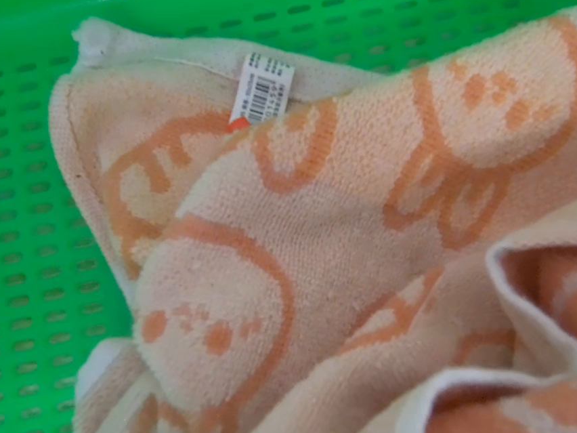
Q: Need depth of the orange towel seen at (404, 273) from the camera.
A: 120 millimeters
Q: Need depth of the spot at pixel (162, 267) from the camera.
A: 112 millimeters
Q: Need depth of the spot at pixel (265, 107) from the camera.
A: 141 millimeters
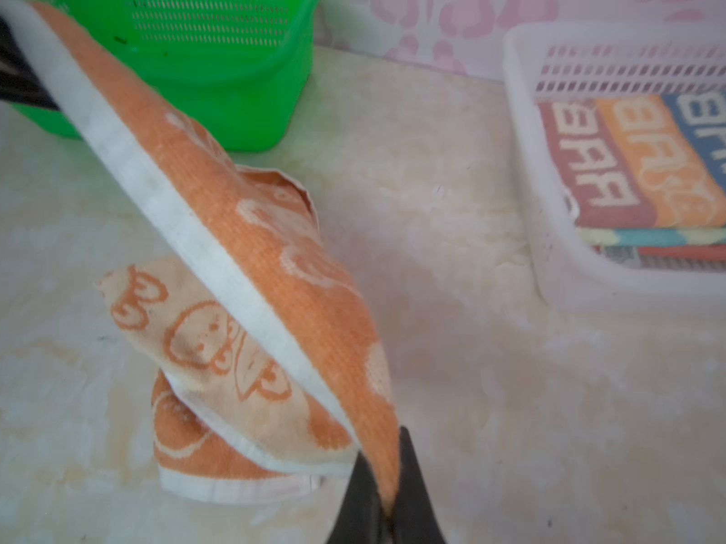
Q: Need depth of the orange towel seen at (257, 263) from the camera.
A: 93 millimeters
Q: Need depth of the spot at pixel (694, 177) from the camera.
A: 237 millimeters
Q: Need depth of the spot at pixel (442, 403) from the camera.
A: 220 millimeters
